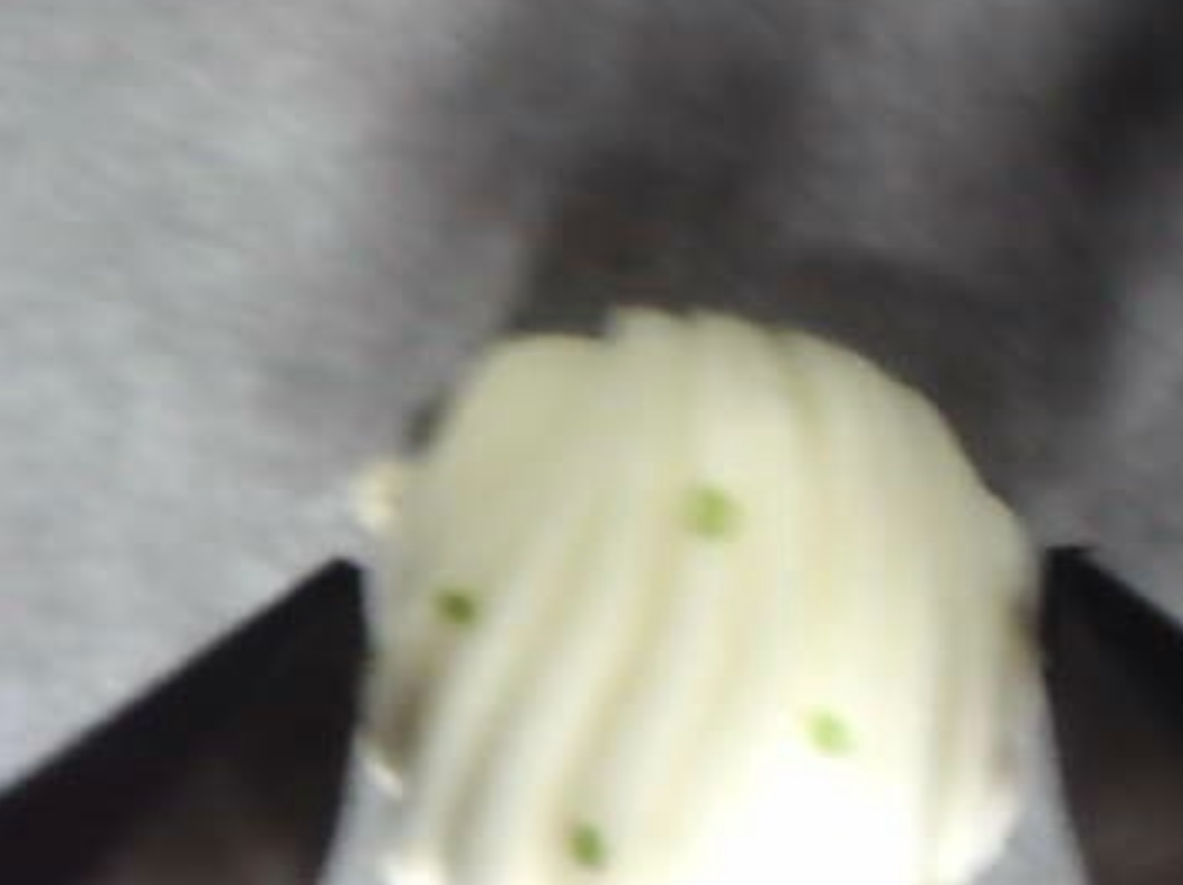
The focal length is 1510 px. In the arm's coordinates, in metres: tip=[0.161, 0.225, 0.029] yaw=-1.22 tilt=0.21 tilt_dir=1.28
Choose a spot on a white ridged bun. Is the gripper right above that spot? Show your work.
White ridged bun: at (702, 712)
Going straight down, the gripper lands at: (709, 606)
Offset right in the picture ≈ 0.004 m
Offset up in the picture ≈ 0.005 m (measured in the arm's xy plane; from this camera angle, the point appears below the landing spot)
Picture right, in the arm's axes = (cos(yaw), sin(yaw)) = (cos(-1.22), sin(-1.22)) = (0.344, -0.939)
Picture up, in the arm's axes = (-sin(yaw), cos(yaw)) = (0.939, 0.344)
Move = offset right × picture right + offset up × picture up = 0.004 × (0.344, -0.939) + 0.005 × (0.939, 0.344) = (0.006, -0.002) m
Goal = tip + move = (0.161, 0.225) + (0.006, -0.002) = (0.167, 0.223) m
Length of the move = √(0.006² + (-0.002)²) = 0.006 m
Lined up (within 0.02 m)? 0.006 < 0.02, so yes
